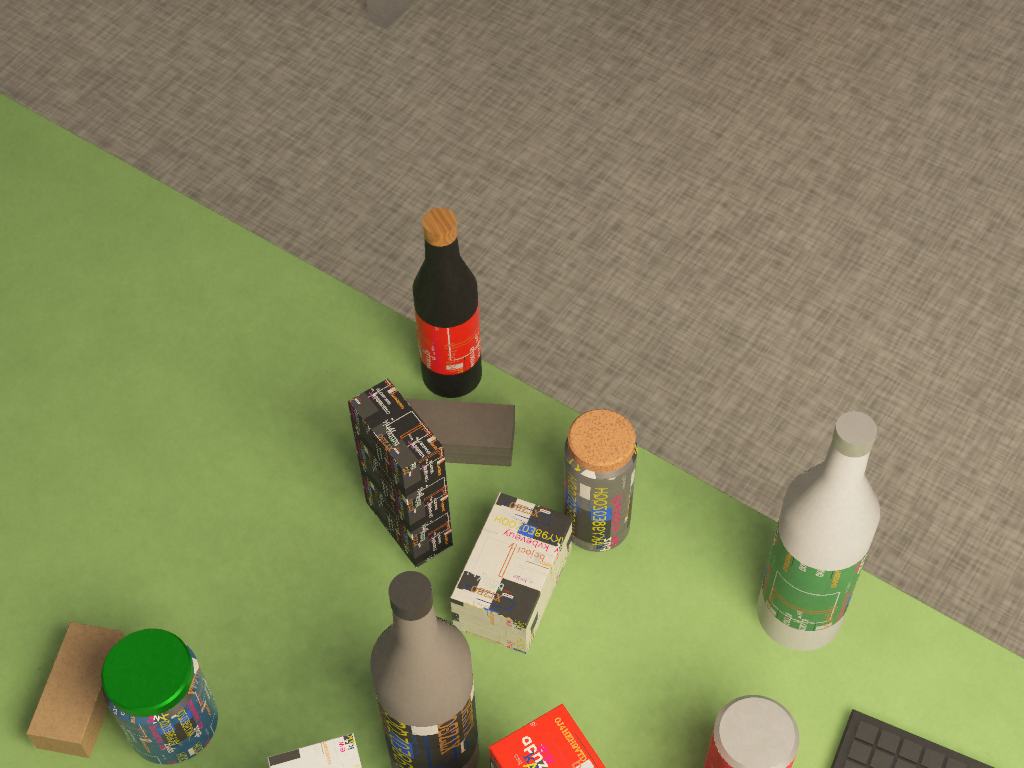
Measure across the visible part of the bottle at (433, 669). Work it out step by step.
True size ~ 7.4 cm
Edge pixels: (372, 675), (471, 666)
Size in pixels = sqrt((471 - 372)**2 + (675 - 666)**2) = 99 px
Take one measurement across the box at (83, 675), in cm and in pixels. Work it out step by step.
True size ~ 11.0 cm
Edge pixels: (56, 751), (101, 627)
Size in pixels = sqrt((101 - 56)**2 + (751 - 627)**2) = 132 px
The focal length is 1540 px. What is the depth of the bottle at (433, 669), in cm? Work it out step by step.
Distance from the camera = focal length * true size / size in pixels = 1540 * 7.4 / 99 = 115.1 cm
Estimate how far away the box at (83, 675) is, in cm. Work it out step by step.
Distance from the camera = focal length * true size / size in pixels = 1540 * 11.0 / 132 = 128.3 cm
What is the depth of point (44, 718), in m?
1.292
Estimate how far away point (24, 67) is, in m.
2.900
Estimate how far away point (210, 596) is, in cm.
139.3
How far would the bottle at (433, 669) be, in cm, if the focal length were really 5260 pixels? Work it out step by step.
Distance from the camera = focal length * true size / size in pixels = 5260 * 7.4 / 99 = 393.2 cm
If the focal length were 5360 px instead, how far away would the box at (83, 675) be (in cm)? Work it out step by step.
Distance from the camera = focal length * true size / size in pixels = 5360 * 11.0 / 132 = 446.7 cm
